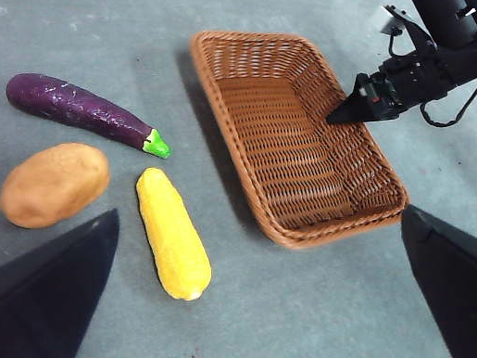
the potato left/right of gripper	left
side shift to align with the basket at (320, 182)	7.2 cm to the right
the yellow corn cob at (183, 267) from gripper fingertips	24.8 cm
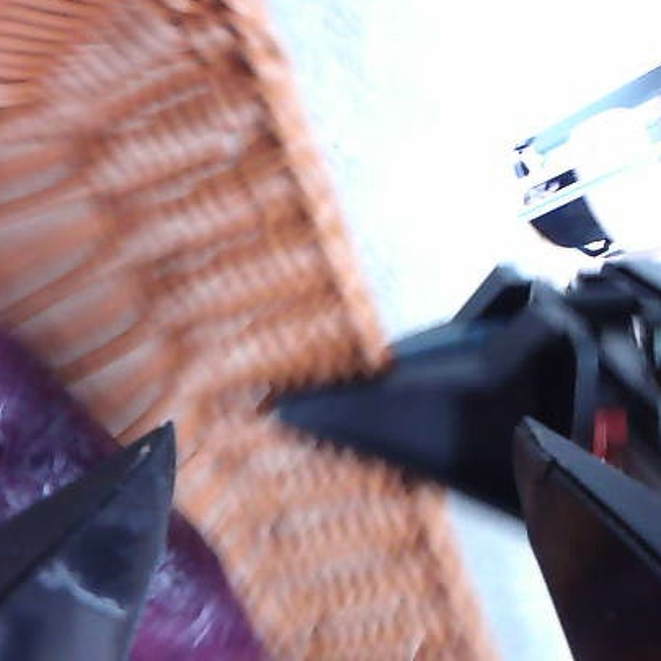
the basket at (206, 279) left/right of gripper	left
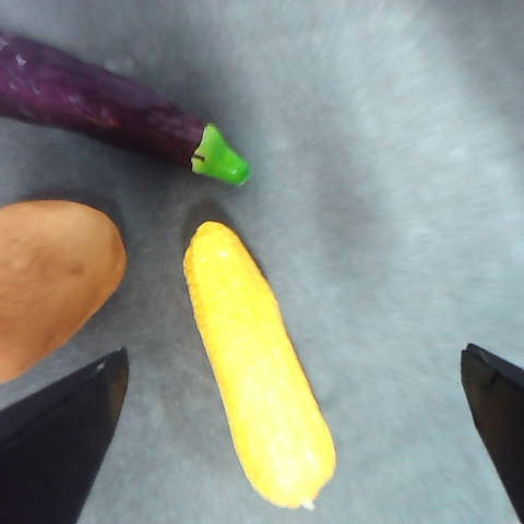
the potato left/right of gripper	left
